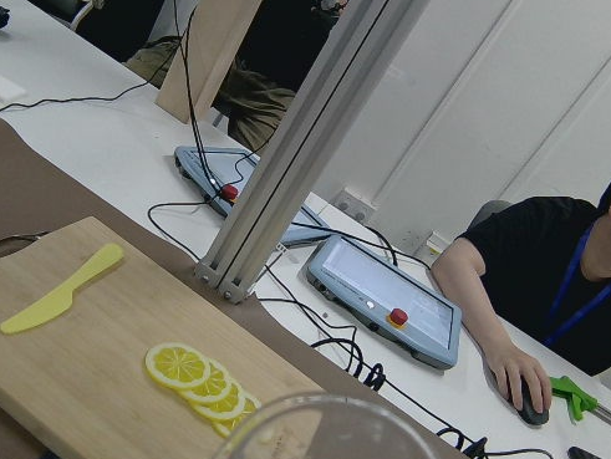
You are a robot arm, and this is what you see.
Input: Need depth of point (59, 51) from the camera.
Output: approximately 1.27m
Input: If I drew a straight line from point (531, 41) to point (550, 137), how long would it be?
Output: approximately 0.38m
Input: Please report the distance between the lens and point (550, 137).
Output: approximately 2.32m
